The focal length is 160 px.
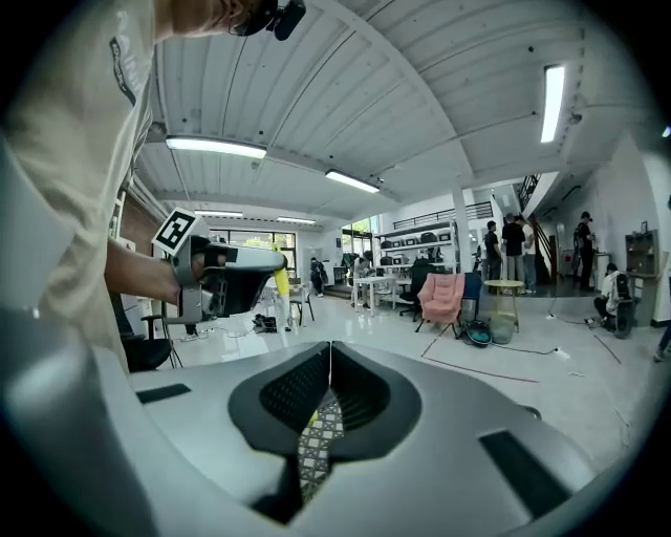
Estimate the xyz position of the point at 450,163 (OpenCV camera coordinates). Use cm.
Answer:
(213.6, -187.4, 222.6)

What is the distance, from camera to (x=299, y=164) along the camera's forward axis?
2198 millimetres

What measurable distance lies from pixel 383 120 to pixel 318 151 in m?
1.077

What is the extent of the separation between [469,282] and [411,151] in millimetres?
2455

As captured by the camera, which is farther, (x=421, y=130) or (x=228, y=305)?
(x=421, y=130)

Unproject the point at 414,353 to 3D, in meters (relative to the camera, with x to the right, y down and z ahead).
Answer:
(0.947, 1.051, 1.603)

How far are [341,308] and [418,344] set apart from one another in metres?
2.302

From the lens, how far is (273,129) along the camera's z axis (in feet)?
5.303

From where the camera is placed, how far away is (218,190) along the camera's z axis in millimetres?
2854

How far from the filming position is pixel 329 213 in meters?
4.783

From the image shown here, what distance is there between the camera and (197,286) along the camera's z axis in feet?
0.537

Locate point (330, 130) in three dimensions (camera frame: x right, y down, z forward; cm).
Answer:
(-4.5, -179.2, 173.9)

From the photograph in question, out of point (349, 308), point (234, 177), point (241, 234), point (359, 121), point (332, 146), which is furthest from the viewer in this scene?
point (241, 234)

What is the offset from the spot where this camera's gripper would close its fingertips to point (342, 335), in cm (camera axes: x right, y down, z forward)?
(13.4, 105.3, 225.7)

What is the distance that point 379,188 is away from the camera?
280.8cm

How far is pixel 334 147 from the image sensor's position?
6.843ft

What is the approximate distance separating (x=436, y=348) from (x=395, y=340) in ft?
1.855

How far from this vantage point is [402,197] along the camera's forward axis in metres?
3.835

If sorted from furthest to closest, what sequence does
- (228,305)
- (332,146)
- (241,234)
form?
(241,234)
(332,146)
(228,305)

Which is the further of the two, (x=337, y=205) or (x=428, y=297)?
(x=337, y=205)

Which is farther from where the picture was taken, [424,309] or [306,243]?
[306,243]

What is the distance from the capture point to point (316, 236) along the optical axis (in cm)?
558.9

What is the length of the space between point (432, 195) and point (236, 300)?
13.874 feet

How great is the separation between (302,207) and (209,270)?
14.735 feet

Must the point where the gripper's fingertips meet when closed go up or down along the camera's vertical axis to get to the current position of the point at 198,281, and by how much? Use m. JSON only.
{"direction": "up", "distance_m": 0.031}

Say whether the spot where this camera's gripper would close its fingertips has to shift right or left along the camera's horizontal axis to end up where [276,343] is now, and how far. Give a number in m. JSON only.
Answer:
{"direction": "left", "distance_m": 0.843}

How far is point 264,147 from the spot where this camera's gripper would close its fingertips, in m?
2.290
